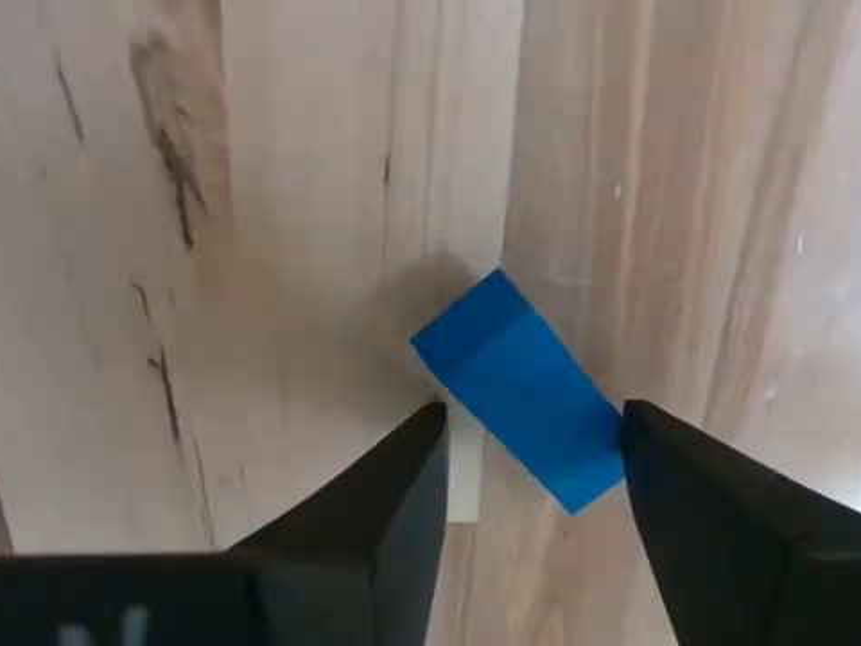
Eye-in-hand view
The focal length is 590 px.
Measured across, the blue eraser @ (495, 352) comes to 18 millimeters.
